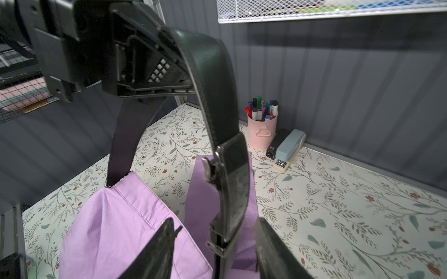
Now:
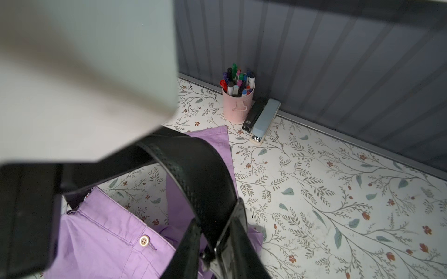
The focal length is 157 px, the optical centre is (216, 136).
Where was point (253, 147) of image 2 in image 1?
[277, 173]
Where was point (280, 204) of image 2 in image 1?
[309, 236]
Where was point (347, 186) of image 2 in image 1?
[397, 226]
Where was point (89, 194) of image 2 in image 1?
[125, 176]
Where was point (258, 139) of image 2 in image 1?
[282, 165]
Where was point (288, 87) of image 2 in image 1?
[312, 118]
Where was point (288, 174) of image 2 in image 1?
[317, 204]
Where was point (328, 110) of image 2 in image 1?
[359, 141]
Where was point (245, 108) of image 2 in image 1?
[268, 133]
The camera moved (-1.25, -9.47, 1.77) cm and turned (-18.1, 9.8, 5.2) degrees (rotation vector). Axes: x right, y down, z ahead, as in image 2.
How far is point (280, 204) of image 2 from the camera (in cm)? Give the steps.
Same point in image 1: (309, 236)
Lens distortion: small, but non-square pixels can throw off triangulation
Depth by eye ≈ 39.4 cm
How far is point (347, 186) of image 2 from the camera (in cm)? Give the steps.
Same point in image 1: (397, 226)
Lens distortion: small, but non-square pixels can throw off triangulation
Depth by eye ≈ 40.2 cm
